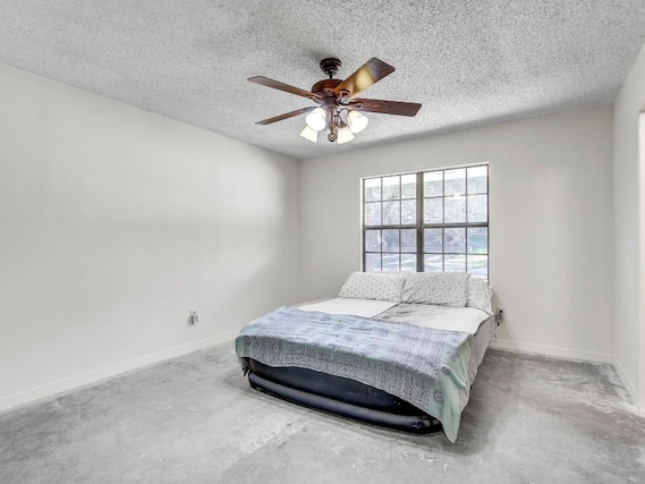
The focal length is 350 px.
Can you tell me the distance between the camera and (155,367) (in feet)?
11.0

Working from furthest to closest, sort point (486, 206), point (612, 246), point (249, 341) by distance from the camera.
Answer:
point (486, 206) > point (612, 246) > point (249, 341)

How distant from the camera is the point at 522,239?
379cm

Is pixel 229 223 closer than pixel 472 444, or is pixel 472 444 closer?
pixel 472 444

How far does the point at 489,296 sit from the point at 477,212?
1.02m

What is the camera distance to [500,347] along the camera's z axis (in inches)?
153

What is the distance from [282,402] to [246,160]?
3102mm

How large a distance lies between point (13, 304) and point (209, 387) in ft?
5.20

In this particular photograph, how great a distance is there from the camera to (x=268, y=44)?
7.57 ft

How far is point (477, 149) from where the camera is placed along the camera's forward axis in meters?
4.01

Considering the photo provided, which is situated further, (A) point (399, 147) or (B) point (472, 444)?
(A) point (399, 147)

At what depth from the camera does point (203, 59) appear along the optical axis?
8.21 feet

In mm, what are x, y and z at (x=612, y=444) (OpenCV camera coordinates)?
(1677, 1172, 2020)

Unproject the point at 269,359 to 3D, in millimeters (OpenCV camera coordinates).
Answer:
(-408, 903, 2673)

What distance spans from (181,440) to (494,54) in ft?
10.8

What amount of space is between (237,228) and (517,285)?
3342mm

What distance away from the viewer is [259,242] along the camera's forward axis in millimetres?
4780

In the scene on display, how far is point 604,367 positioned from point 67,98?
209 inches

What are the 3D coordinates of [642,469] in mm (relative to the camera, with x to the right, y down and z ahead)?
(1639, 1168, 1793)

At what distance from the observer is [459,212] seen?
425 cm

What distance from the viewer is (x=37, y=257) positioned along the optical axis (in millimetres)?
2741

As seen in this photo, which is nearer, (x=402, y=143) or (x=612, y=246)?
(x=612, y=246)

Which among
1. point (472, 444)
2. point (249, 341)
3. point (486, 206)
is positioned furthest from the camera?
point (486, 206)
